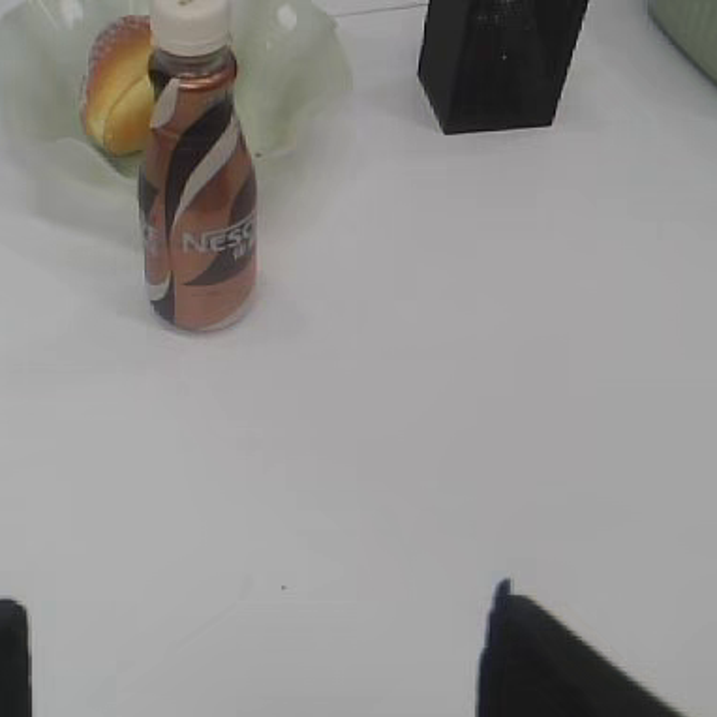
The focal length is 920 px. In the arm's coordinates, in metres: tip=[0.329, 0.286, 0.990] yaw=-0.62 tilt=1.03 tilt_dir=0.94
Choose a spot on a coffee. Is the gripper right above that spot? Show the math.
Coffee: pixel (196, 179)
Where the gripper would land: below the picture
Gap right in the picture: about -0.019 m
Gap up in the picture: about 0.287 m
Picture right, in the arm's axes = (cos(yaw), sin(yaw)) = (cos(-0.62), sin(-0.62)) = (0.814, -0.581)
Picture up, in the arm's axes = (-sin(yaw), cos(yaw)) = (0.581, 0.814)
Move = gap right * picture right + gap up * picture up = -0.019 * (0.814, -0.581) + 0.287 * (0.581, 0.814) = (0.151, 0.245) m
Goal = tip + move = (0.329, 0.286) + (0.151, 0.245) = (0.480, 0.531) m
Length of the move = sqrt(0.151^2 + 0.245^2) = 0.288 m
Lined up (within 0.02 m)? 0.288 >= 0.02, so no
